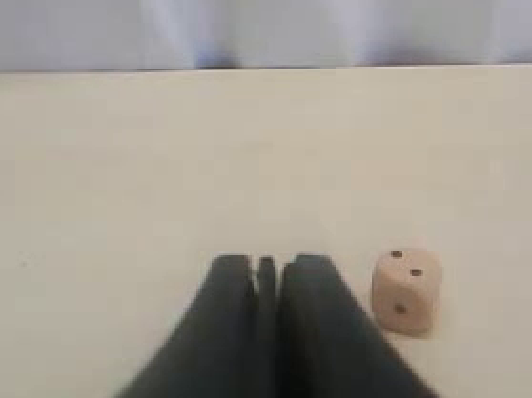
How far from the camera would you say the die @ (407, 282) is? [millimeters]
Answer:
around 423 mm
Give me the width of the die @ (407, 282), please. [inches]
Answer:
around 1.1 in
